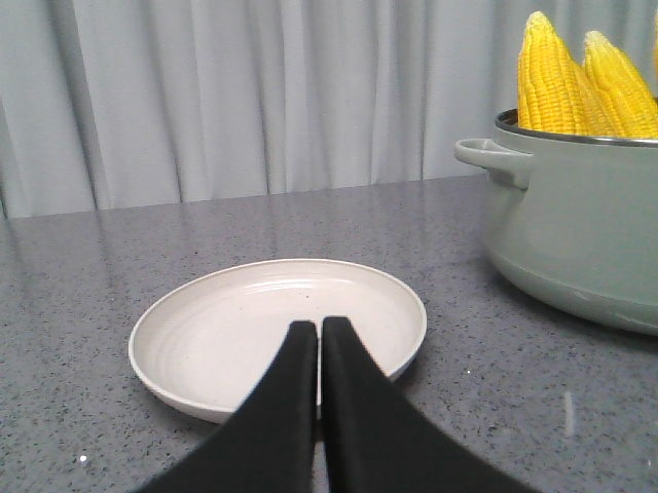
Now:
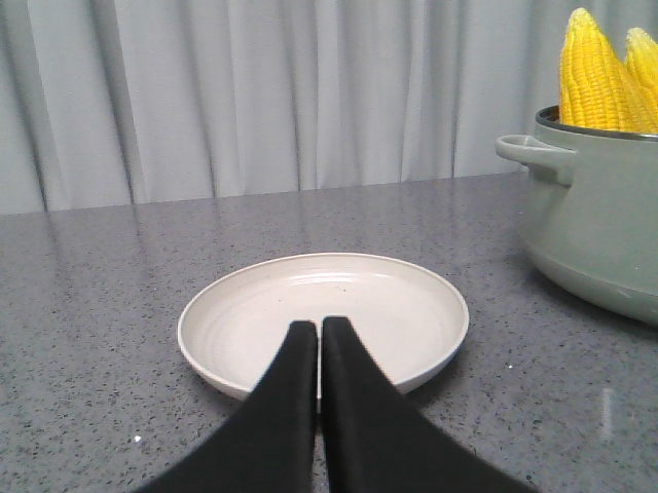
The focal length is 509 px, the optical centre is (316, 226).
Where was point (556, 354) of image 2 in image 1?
[514, 358]
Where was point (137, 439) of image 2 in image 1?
[82, 458]
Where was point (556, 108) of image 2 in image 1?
[515, 111]
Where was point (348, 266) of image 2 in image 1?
[310, 272]
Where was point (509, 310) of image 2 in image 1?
[470, 314]
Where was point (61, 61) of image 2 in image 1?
[18, 63]
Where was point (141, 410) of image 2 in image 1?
[89, 428]
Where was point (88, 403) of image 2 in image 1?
[35, 421]
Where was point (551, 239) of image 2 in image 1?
[510, 243]
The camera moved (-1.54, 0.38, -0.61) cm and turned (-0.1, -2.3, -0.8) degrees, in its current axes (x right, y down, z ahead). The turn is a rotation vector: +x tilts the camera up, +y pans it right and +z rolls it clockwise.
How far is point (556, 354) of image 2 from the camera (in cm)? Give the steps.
Match in image 1: (514, 358)
Lens distortion: small
Without the rotation = (514, 358) rotated by (0.1, 2.3, 0.8) degrees = (536, 362)
Disparity in x = 536 − 556 = -20 px
Pixels from centre = 536 − 316 = 220 px
Depth = (focal length × move right − pixels from centre × move ahead) ÷ disparity = (509 × (-1.54) − 220 × (-0.61)) ÷ (-20) = (-783.86 − (-134.2)) ÷ (-20) = -649.66 ÷ (-20) = 32.5 cm
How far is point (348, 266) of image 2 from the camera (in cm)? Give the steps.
Match in image 1: (310, 272)
Lens distortion: small
Without the rotation = (310, 272) rotated by (0.1, 2.3, 0.8) degrees = (330, 271)
Disparity in x = 330 − 348 = -18 px
Pixels from centre = 330 − 316 = 14 px
Depth = (focal length × move right − pixels from centre × move ahead) ÷ disparity = (509 × (-1.54) − 14 × (-0.61)) ÷ (-18) = (-783.86 − (-8.54)) ÷ (-18) = -775.32 ÷ (-18) = 43.1 cm
